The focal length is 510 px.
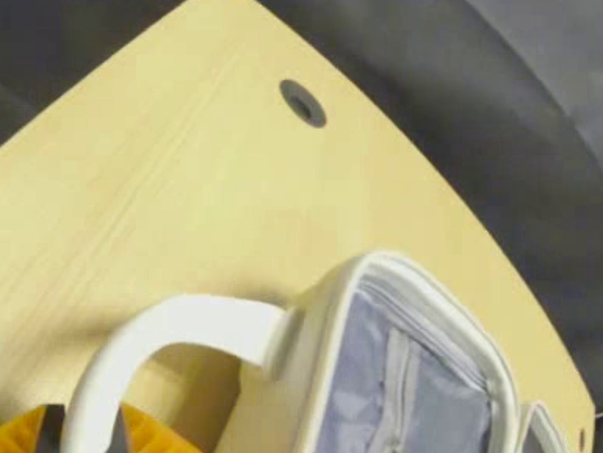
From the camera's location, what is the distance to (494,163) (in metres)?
0.903

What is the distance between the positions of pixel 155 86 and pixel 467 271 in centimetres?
43.7

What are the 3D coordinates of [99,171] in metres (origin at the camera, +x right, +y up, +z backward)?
(-0.110, 0.034, -0.253)

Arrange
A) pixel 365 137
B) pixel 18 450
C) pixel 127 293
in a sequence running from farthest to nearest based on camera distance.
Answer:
pixel 365 137 → pixel 127 293 → pixel 18 450

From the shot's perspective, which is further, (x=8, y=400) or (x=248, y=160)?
(x=248, y=160)

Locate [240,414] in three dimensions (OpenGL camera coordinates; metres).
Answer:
(-0.019, -0.087, -0.192)

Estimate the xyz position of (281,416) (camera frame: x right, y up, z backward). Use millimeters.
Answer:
(-2, -75, -166)

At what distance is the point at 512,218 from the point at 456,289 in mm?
518

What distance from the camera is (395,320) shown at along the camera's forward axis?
274mm

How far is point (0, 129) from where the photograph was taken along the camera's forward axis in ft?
2.955

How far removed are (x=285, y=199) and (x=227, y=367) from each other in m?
0.169

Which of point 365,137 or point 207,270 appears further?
point 365,137

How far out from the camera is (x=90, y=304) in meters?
0.209

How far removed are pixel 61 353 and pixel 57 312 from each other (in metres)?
0.021

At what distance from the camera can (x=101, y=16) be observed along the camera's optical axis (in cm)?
76.7

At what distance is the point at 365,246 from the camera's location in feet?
1.402

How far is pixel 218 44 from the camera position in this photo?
434 mm

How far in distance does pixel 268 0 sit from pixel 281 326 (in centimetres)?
72.3

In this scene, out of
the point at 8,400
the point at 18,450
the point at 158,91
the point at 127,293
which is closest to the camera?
the point at 18,450

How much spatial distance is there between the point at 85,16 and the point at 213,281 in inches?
29.64

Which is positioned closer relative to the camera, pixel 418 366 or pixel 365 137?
pixel 418 366

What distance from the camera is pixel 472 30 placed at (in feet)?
2.505

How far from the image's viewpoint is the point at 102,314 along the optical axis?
8.33 inches
